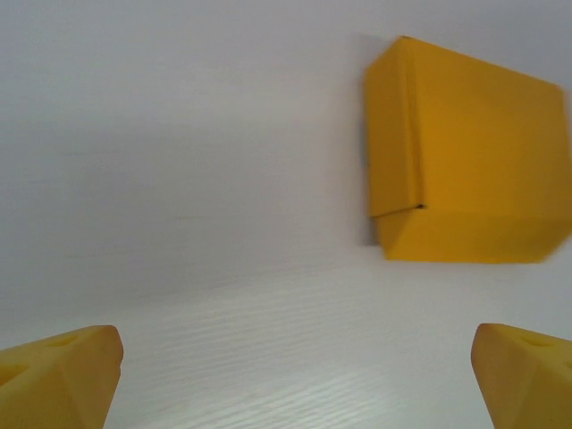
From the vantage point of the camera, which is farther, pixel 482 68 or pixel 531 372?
pixel 482 68

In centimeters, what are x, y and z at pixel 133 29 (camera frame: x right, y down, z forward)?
(-8.0, -9.9, 18.5)

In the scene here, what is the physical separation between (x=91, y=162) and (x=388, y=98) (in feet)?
0.529

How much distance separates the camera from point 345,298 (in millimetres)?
206

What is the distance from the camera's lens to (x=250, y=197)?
0.194 metres

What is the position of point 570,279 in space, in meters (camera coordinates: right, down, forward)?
(0.238, 0.054, 0.287)

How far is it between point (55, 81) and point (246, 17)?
0.371 ft

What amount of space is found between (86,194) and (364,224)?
15.5cm

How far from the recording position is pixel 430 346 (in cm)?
22.3

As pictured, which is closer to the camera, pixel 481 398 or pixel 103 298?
pixel 103 298

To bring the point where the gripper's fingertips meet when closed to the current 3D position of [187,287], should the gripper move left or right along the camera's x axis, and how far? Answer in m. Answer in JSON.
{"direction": "left", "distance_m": 0.050}

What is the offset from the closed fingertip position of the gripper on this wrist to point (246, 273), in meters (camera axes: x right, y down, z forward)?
(-0.022, -0.003, 0.093)

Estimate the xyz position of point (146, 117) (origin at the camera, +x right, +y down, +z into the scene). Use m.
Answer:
(-0.071, -0.050, 0.180)

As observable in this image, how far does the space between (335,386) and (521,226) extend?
14.0 cm

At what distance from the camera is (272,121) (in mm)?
208

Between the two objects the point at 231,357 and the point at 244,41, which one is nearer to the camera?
the point at 231,357

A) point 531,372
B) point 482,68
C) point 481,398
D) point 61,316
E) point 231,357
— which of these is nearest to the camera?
point 531,372

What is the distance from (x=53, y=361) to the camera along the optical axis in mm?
71

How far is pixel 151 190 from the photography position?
6.90 inches

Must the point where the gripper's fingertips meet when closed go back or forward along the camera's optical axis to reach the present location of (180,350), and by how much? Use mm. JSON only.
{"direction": "forward", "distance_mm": 75}

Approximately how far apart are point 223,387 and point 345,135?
162mm

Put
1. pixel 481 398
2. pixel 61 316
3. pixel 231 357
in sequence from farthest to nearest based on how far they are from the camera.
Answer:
1. pixel 481 398
2. pixel 231 357
3. pixel 61 316

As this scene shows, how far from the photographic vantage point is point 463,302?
0.240 metres

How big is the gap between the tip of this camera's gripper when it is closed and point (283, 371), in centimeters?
10.4

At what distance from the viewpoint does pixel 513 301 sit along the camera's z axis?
0.258m

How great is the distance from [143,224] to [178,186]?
2.6 centimetres

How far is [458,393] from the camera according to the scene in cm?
22.5
